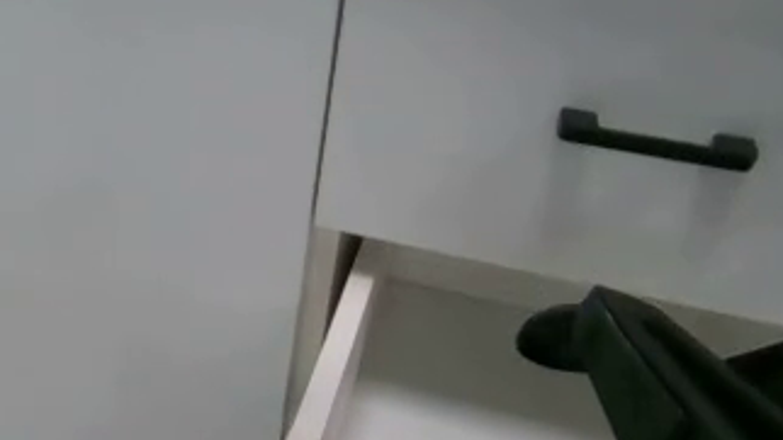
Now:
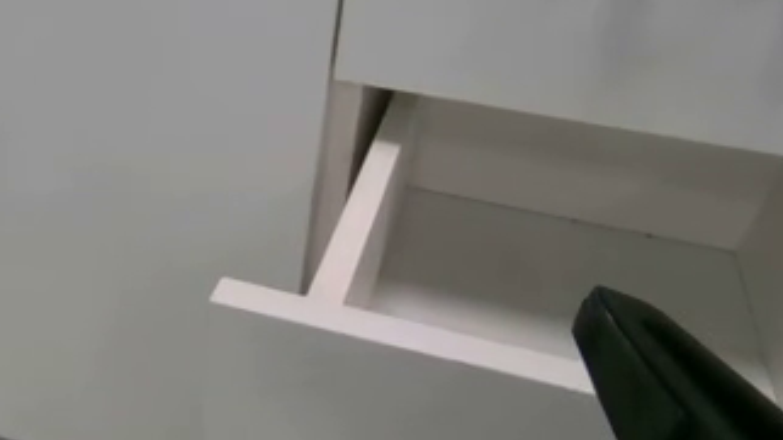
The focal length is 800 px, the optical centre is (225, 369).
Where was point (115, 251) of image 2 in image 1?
[120, 353]
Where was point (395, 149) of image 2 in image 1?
[369, 282]
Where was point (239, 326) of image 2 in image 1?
out of view
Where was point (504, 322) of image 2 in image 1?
[466, 421]
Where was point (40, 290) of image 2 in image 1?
[51, 381]
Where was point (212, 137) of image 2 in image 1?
[208, 268]
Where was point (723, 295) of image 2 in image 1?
hidden
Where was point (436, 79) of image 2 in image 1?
[403, 236]
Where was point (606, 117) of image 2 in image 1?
[548, 275]
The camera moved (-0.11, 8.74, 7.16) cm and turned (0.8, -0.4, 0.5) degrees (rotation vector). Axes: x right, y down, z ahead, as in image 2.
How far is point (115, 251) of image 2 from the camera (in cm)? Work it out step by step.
Match in image 1: (120, 353)
Lens distortion: small
Without the rotation = (120, 353) rotated by (-0.8, 0.4, -0.5) degrees = (126, 365)
Disparity in y = 365 - 251 = 114 px
Pixels from centre = 365 - 369 = -4 px
Depth = (focal length · move down - pixels from centre · move ahead) / disparity = (800 · 8.74 - (-4) · 7.16) / 114 = (6992 - (-28.64)) / 114 = 7020.64 / 114 = 61.6 cm
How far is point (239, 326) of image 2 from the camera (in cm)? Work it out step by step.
Match in image 1: out of view, so can't triangulate
Depth ≈ 32.4 cm
